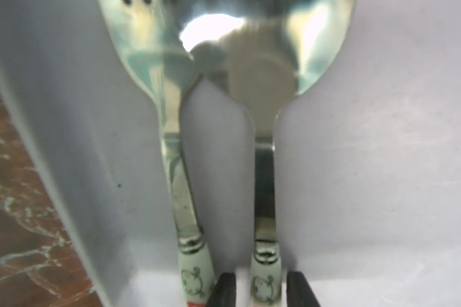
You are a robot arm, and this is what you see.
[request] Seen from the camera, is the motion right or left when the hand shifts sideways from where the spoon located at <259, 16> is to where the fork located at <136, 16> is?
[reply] left
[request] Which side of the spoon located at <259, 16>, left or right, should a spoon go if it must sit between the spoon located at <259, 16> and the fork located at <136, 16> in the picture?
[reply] left
